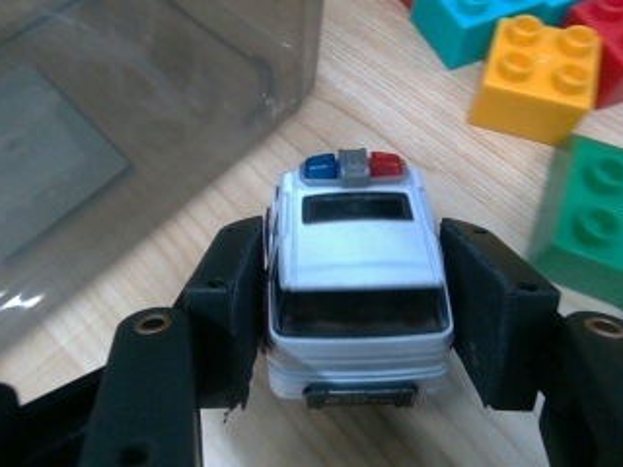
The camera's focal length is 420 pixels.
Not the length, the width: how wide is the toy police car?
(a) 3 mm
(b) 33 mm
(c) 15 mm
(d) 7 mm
(b) 33 mm
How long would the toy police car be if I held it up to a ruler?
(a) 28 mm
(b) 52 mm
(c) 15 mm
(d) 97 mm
(b) 52 mm
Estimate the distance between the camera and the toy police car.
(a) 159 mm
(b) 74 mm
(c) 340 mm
(b) 74 mm
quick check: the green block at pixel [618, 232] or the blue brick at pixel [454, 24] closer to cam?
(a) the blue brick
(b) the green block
(b) the green block
